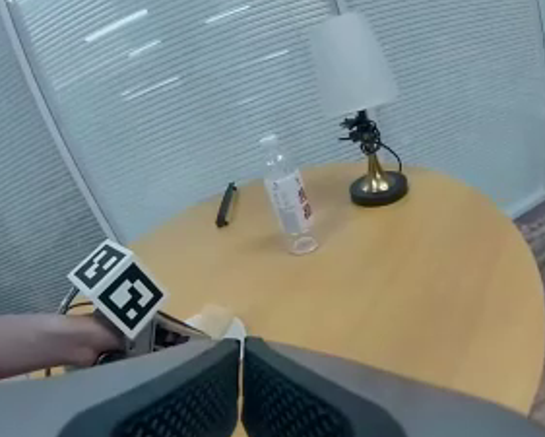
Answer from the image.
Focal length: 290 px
Q1. How far off is point x=198, y=263 from point x=241, y=100, in cm?
A1. 61.3 cm

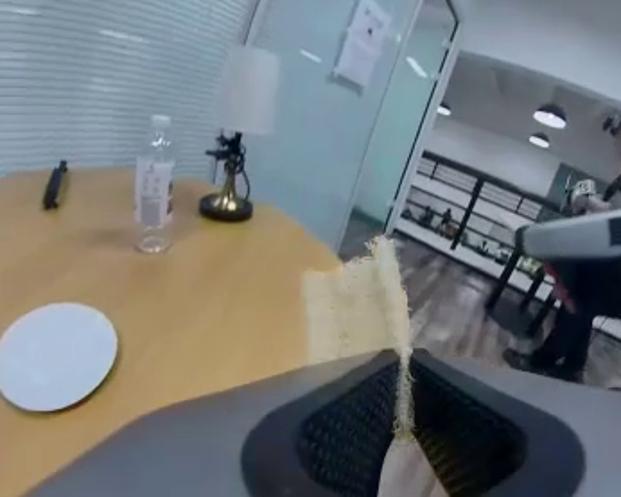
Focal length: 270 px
Q2. How far off is point x=440, y=304 from point x=542, y=4, in cm?
A2. 314.2 cm

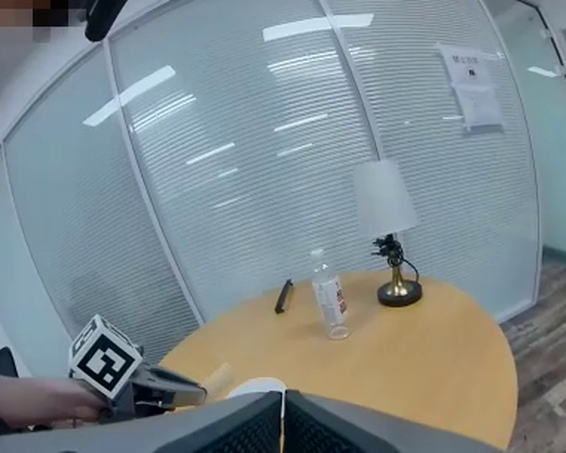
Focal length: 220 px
Q3. How far off is point x=354, y=176 from point x=183, y=253, in cm?
A3. 90.3 cm

